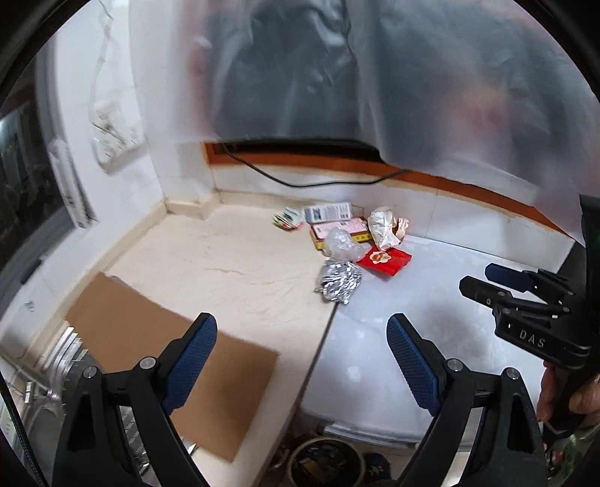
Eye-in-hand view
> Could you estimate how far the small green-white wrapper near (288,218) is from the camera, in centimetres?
In camera coordinates, the small green-white wrapper near (288,218) has a depth of 51.9cm.
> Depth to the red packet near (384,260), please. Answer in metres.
The camera sees the red packet near (384,260) at a depth of 0.375m.
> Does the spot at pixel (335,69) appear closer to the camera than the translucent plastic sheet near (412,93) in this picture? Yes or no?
No
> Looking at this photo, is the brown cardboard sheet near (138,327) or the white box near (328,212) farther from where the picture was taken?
In this photo, of the brown cardboard sheet near (138,327) and the white box near (328,212), the more distant one is the white box.
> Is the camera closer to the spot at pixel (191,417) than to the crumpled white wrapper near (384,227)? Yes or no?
Yes
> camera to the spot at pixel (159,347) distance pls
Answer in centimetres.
From the lens, the spot at pixel (159,347) is about 28.8cm away.
